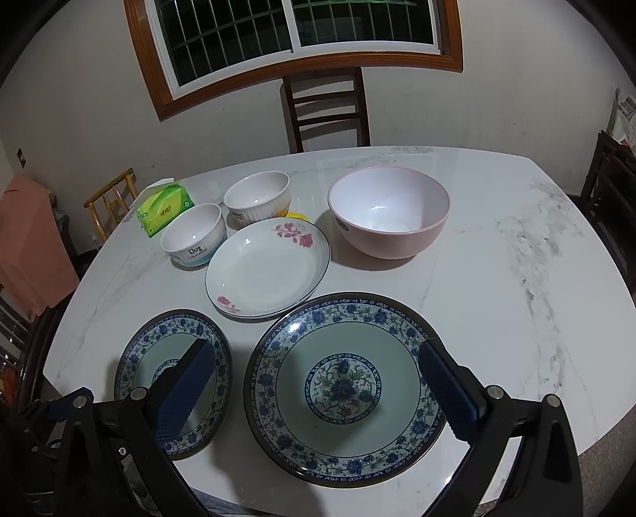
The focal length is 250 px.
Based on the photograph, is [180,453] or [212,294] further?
[212,294]

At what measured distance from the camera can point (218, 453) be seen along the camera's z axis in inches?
7.32

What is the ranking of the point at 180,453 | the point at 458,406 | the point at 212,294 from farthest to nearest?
the point at 212,294 → the point at 180,453 → the point at 458,406

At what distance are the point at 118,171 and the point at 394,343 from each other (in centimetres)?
178.5

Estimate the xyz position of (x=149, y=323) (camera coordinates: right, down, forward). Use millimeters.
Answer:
(-240, 76, 285)

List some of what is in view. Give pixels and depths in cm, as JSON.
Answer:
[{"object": "white marble table", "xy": [517, 278], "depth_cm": 25.7}, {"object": "pink bowl", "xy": [390, 211], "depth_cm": 35.3}, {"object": "dark wooden chair", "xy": [328, 119], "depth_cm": 96.2}, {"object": "green tissue pack", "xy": [165, 209], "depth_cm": 47.0}, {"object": "bamboo chair", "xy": [111, 199], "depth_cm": 110.3}]

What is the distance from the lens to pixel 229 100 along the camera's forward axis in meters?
0.905

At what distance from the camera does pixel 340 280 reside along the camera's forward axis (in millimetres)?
310

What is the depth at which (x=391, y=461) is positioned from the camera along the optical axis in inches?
6.02

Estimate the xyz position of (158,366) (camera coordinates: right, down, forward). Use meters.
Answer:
(-0.209, 0.127, 0.256)

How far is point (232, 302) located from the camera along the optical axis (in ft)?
0.991

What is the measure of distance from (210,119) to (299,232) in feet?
3.465

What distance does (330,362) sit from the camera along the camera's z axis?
23.6 centimetres

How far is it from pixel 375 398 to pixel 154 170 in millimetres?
1578

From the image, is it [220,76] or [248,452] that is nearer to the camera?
[248,452]

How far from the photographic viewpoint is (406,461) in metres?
0.147

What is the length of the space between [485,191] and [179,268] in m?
0.598

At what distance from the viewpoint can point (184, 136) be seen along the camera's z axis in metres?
1.020
